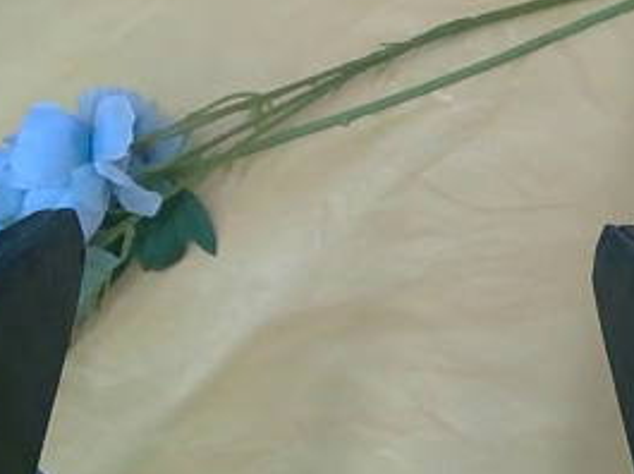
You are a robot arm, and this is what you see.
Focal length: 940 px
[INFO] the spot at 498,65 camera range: 19.1 inches
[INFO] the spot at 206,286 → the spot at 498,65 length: 7.4 inches
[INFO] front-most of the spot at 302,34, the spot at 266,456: the spot at 266,456
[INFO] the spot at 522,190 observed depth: 17.9 inches
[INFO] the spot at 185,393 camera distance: 17.0 inches
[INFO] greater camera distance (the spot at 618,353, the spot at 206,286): the spot at 206,286
